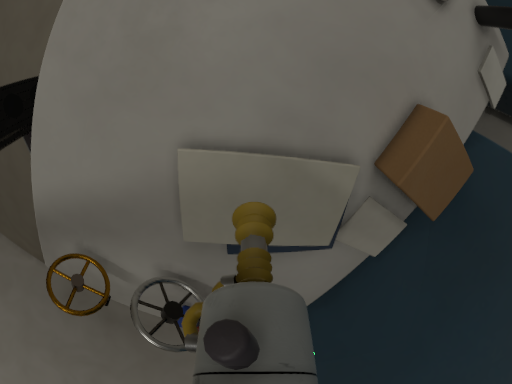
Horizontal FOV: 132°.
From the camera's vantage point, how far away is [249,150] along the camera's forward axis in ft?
1.350

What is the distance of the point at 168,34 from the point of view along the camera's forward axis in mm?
282

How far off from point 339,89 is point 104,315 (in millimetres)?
2714

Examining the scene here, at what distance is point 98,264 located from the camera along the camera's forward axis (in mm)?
508

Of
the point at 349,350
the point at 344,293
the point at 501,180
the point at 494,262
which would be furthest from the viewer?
the point at 344,293

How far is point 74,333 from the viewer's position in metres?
1.361

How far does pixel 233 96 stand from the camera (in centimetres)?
35.4

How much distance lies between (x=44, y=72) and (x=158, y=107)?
297mm

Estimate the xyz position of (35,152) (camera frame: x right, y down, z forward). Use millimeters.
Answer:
(-542, -97, 347)

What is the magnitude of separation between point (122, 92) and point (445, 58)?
2.256ft

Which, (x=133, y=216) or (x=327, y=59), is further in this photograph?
(x=133, y=216)

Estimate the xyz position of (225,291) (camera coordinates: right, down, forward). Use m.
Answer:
(-0.010, 0.032, 0.066)

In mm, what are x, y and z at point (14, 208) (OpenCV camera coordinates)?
(-2326, 159, 1218)

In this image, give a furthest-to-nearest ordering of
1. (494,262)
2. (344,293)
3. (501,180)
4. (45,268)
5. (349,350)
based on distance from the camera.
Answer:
1. (45,268)
2. (344,293)
3. (349,350)
4. (501,180)
5. (494,262)

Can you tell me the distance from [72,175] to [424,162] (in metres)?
0.756

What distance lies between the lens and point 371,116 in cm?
38.8

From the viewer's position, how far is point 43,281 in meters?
1.487

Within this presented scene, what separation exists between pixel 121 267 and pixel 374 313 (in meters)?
0.805

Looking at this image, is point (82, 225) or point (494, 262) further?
point (82, 225)

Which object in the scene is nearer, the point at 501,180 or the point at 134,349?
the point at 501,180

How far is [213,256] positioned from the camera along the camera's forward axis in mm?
559

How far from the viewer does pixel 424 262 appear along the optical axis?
0.493 meters

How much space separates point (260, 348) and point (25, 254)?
3.119m
